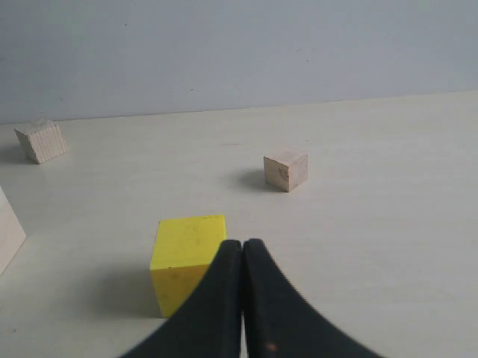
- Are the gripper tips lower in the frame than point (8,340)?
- no
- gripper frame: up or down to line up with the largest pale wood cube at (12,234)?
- down
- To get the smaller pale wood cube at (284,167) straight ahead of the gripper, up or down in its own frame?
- down
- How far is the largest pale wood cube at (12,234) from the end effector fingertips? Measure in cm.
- 37.7 cm
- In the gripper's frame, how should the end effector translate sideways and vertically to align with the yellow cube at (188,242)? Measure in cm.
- left by 4.1 cm, down by 9.6 cm
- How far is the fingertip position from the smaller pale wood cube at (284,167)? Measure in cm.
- 32.5 cm
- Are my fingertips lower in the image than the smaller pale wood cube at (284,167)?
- yes
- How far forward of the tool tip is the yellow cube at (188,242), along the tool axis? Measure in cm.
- 16.8 cm
